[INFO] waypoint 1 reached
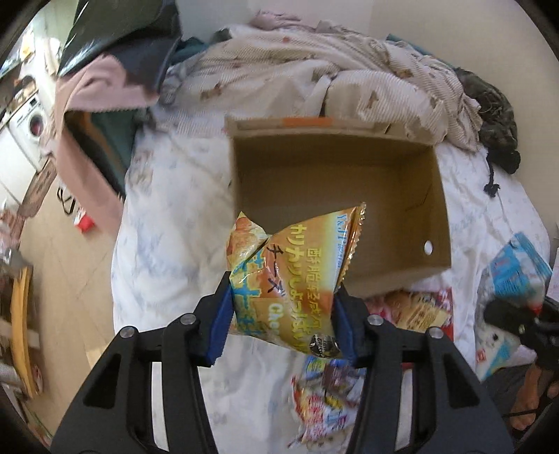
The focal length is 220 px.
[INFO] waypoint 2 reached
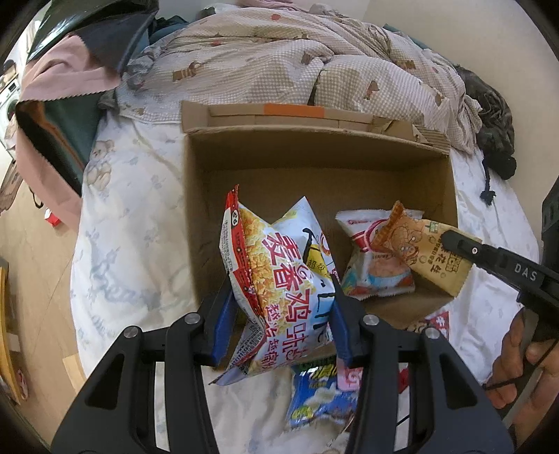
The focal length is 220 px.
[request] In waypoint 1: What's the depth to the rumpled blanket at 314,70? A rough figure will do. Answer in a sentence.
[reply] The depth is 0.45m.
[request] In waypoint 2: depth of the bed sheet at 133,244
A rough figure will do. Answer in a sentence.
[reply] I'd estimate 0.24m.
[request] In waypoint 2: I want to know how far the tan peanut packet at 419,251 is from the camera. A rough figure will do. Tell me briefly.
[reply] About 0.18m.
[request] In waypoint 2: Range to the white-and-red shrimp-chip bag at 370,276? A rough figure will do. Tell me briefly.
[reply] Looks like 0.21m.
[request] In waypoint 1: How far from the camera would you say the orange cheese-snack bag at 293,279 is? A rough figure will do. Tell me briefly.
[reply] 0.10m.
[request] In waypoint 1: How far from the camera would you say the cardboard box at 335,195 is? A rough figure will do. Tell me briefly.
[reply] Roughly 0.32m from the viewpoint.
